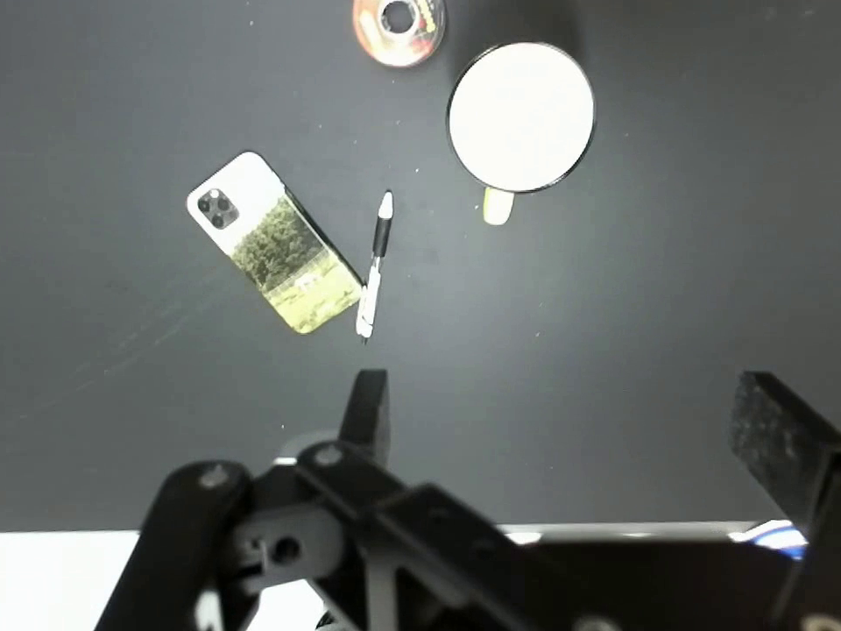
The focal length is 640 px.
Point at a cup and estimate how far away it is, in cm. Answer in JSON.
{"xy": [522, 119], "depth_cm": 41.2}
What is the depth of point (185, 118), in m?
0.498
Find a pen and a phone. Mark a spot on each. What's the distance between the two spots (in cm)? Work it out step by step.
Pen: at (380, 237), depth ≈ 53.1 cm
Phone: at (274, 241), depth ≈ 52.9 cm
Gap in the image plane ≈ 8.7 cm
Depth gap = 53.1 − 52.9 = 0.2 cm
Straight-line distance = √(gap in the image plane² + depth gap²) = √(8.7² + 0.2²) = 8.7 cm
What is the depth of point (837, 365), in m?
0.589
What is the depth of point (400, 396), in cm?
60.4
